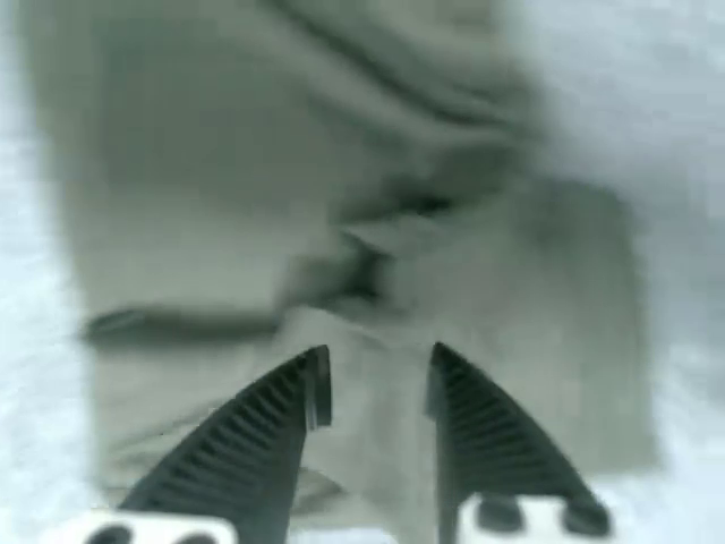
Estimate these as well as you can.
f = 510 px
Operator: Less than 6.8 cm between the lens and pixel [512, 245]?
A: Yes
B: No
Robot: B: No
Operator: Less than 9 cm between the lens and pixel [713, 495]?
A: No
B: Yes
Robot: A: No
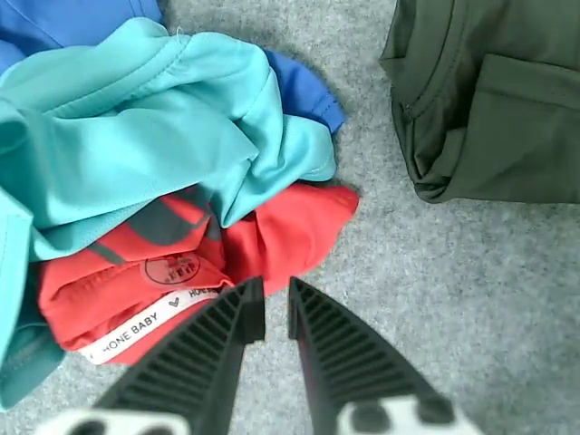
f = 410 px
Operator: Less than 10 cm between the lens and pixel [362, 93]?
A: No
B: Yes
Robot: A: No
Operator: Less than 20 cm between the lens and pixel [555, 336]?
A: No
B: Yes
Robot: A: No
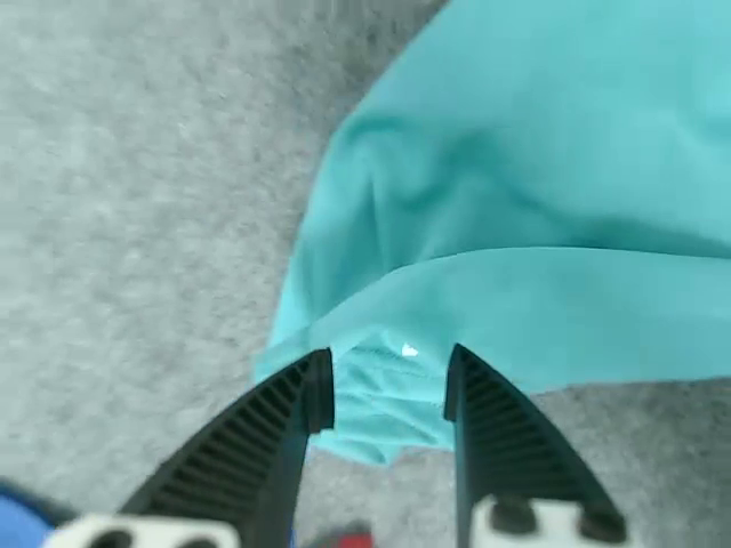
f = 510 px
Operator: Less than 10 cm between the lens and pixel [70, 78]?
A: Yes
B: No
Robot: B: No
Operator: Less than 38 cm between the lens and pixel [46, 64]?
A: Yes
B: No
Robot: A: Yes
